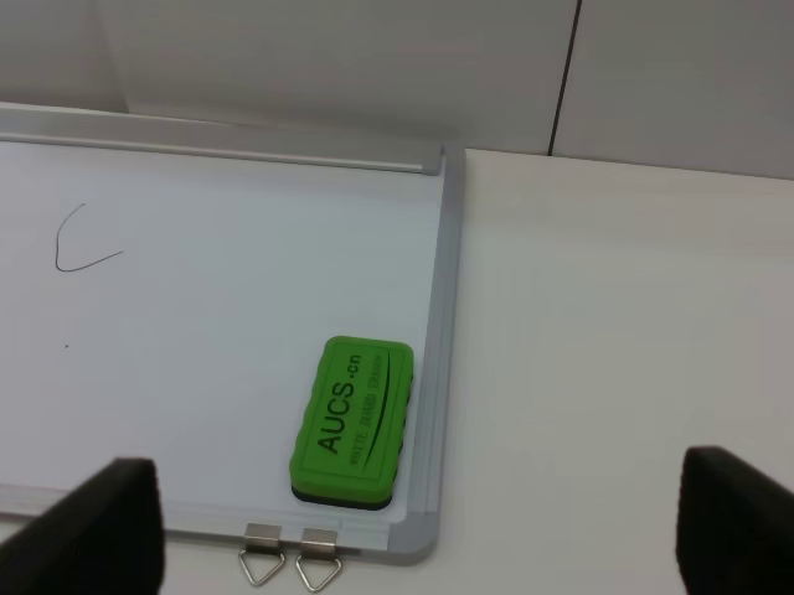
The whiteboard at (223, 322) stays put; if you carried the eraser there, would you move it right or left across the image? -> left
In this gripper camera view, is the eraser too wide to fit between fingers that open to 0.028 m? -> yep
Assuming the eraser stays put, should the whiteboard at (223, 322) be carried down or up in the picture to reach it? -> down
